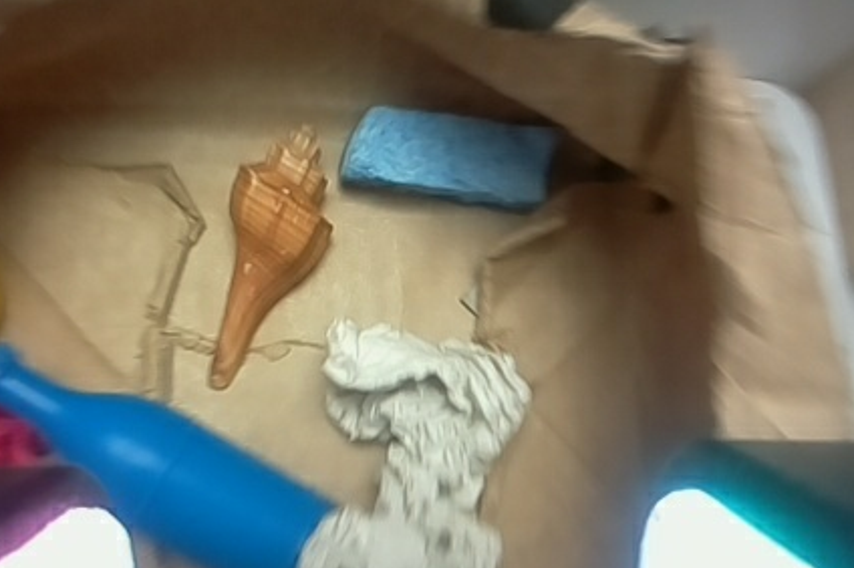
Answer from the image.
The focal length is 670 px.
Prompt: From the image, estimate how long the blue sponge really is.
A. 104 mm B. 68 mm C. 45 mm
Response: B.

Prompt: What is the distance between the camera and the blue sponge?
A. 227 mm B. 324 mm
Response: A.

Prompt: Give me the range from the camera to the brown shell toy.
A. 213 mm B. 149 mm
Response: A.

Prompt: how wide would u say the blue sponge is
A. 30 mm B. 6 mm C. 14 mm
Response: A.

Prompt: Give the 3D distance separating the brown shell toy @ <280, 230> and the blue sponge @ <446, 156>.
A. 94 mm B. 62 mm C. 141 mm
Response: B.

